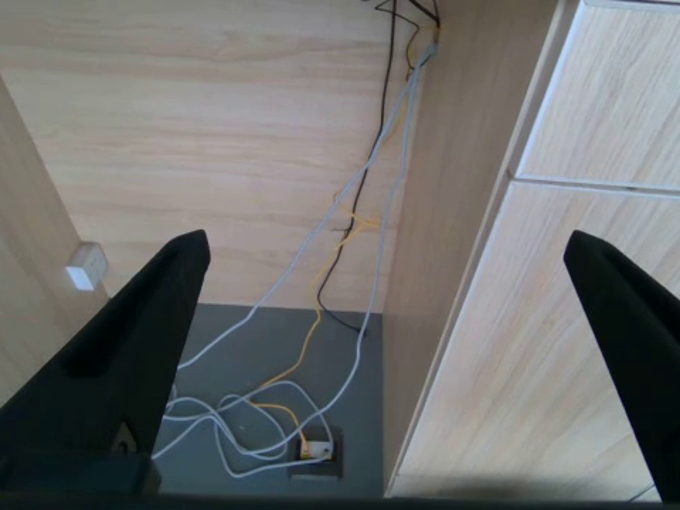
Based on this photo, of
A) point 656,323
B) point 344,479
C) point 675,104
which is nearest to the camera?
point 656,323

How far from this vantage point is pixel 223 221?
1091 millimetres

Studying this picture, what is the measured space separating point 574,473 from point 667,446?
80.7cm

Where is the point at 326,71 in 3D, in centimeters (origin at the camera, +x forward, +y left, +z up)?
(83.9, 2.2, 31.3)

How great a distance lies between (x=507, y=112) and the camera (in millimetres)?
363

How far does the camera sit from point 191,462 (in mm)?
1036

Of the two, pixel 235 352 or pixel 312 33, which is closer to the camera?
pixel 312 33

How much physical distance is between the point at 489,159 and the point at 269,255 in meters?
0.809

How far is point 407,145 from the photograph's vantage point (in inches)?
35.78

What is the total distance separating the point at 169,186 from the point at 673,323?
3.425ft

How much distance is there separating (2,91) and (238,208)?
18.18 inches

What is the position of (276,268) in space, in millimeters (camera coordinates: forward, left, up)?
(1183, 152, -37)

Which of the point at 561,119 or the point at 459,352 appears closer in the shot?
the point at 561,119

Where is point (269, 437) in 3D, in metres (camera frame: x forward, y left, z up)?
(1.063, 0.153, -0.404)

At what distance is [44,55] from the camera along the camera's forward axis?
862 mm

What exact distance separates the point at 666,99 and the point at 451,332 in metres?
0.286

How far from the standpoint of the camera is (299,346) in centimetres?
120.1

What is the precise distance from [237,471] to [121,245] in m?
0.584

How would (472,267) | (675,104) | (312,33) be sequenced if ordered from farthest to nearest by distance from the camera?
(312,33) > (472,267) > (675,104)

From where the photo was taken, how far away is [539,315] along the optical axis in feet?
1.555

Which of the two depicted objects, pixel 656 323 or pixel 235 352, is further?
pixel 235 352

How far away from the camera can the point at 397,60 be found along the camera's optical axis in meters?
0.803

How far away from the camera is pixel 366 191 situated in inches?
39.42
